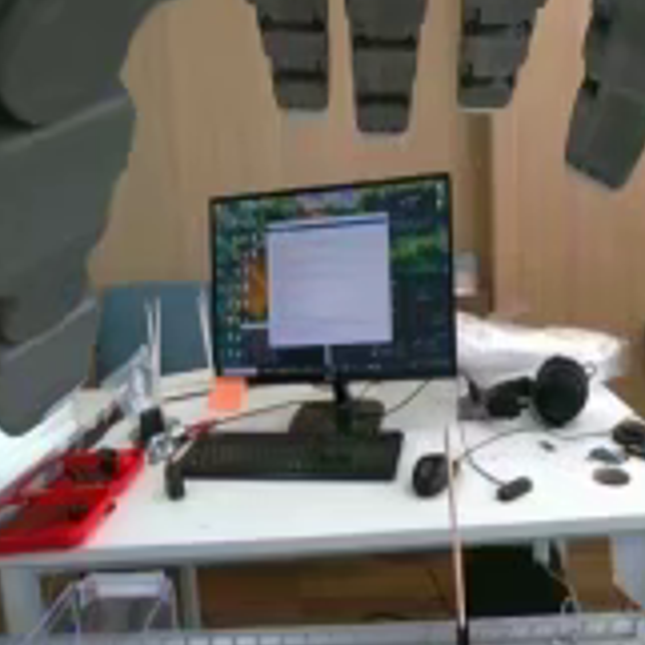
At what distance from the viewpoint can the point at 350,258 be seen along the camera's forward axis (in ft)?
3.909

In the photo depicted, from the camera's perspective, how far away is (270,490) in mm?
994

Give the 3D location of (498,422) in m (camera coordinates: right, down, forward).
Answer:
(0.374, 0.160, 1.147)

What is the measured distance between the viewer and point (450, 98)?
2.794 metres

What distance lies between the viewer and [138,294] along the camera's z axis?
9.332 feet

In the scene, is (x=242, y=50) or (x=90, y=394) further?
(x=242, y=50)

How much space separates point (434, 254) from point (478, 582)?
0.559 meters

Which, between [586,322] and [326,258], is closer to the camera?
[326,258]

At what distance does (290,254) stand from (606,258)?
202.0 centimetres

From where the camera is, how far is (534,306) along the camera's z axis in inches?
104.24

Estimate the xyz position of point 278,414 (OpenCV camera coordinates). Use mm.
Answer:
(-103, 165, 1321)

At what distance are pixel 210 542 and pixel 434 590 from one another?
1.322 m

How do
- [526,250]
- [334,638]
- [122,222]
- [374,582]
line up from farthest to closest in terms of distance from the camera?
[122,222] → [526,250] → [374,582] → [334,638]

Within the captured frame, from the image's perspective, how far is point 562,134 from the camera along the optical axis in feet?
8.406

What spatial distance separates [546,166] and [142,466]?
86.23 inches

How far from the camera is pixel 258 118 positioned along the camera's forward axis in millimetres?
2936

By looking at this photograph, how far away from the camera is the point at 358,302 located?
1188 millimetres

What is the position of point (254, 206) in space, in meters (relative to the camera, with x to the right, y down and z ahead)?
(-0.152, -0.198, 1.248)

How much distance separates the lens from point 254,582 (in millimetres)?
2119

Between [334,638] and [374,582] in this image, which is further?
[374,582]

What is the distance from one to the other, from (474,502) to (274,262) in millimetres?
595

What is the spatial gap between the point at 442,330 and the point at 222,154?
2.123m

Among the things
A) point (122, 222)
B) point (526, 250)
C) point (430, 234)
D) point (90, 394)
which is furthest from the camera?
point (122, 222)
